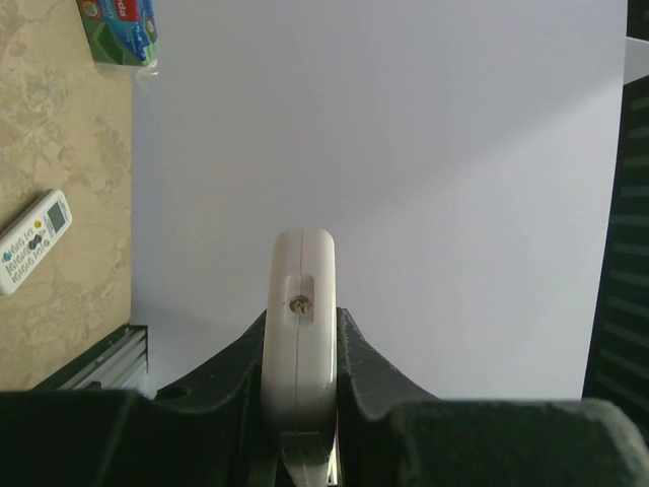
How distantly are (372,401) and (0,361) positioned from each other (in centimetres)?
48.8

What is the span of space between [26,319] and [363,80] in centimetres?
64.0

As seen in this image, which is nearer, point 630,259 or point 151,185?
point 151,185

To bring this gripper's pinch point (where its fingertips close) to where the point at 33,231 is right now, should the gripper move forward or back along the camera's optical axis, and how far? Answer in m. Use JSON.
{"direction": "forward", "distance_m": 0.257}

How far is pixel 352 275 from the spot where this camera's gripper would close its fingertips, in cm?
63.1

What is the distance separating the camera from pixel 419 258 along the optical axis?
779mm

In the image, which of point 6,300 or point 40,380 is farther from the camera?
point 40,380

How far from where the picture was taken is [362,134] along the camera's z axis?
2.462 ft

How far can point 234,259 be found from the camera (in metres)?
0.759

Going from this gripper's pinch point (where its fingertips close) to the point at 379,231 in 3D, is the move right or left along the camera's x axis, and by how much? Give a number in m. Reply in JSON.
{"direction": "right", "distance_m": 0.103}

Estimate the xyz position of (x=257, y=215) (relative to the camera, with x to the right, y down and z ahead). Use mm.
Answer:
(-141, -59, 753)

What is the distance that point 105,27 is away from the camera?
0.514 metres

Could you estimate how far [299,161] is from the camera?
0.748 meters

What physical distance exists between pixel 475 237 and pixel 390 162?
0.224 metres

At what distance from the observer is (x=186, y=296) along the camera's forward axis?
30.05 inches

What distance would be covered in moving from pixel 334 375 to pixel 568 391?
941 mm

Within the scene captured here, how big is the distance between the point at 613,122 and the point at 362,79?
503 millimetres

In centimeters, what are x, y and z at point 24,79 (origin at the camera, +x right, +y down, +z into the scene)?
(-32.2, -17.6, 41.2)

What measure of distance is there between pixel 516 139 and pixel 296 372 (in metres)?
0.808

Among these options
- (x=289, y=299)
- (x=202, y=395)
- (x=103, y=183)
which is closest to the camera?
(x=202, y=395)

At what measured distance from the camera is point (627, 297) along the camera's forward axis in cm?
205.4

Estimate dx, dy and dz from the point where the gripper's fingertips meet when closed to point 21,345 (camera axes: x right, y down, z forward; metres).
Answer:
(-0.332, 0.084, 0.281)

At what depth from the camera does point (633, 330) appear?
2.012 m

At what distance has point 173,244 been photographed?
747 millimetres

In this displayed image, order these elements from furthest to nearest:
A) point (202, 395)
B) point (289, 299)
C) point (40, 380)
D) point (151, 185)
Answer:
point (151, 185) → point (40, 380) → point (289, 299) → point (202, 395)

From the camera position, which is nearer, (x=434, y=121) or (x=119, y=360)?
(x=119, y=360)

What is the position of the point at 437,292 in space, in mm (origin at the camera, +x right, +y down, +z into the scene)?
(213, 92, 790)
